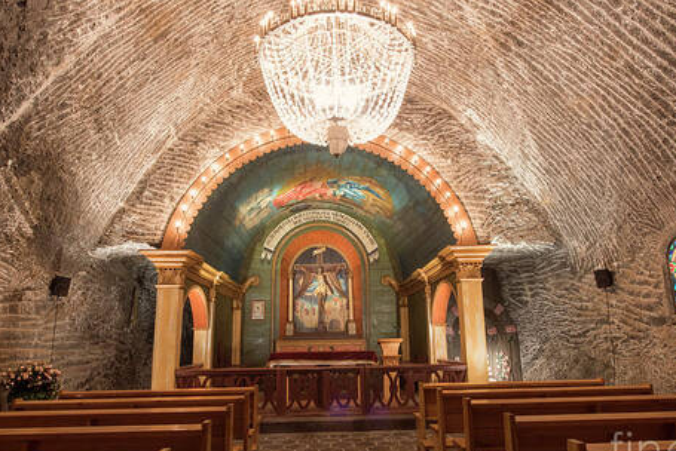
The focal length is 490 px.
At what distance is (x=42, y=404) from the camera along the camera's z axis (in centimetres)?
488

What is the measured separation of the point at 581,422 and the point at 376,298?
42.8 ft

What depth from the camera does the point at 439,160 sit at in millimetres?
10194

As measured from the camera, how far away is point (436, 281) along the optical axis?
1180 cm

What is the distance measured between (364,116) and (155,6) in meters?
3.27

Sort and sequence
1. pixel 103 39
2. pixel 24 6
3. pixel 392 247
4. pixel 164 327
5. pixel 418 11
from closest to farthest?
pixel 24 6, pixel 103 39, pixel 418 11, pixel 164 327, pixel 392 247

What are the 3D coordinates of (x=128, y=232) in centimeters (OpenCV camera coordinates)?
(-400, 13, 952)

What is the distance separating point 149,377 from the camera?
12.3 metres

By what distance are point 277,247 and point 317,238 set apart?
1.40 m

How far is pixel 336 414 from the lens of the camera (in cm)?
840

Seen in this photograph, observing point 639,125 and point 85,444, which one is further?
point 639,125

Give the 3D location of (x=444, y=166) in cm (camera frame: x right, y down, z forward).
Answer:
(221, -121, 1017)

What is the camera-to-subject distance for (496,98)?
858cm

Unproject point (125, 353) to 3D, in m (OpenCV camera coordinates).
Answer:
(-4.70, 2.85, 10.98)

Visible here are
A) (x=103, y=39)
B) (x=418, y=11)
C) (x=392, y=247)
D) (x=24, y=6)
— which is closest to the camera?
(x=24, y=6)

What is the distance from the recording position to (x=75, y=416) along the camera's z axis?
3.86m

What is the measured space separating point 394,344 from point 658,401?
7.97m

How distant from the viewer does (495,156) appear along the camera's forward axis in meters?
9.93

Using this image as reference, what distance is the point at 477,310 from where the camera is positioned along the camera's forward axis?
9546mm

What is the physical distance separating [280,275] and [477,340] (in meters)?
8.48

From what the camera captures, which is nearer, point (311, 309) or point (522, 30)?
point (522, 30)

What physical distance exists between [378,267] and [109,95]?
35.2 feet

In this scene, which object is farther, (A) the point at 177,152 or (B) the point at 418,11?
(A) the point at 177,152
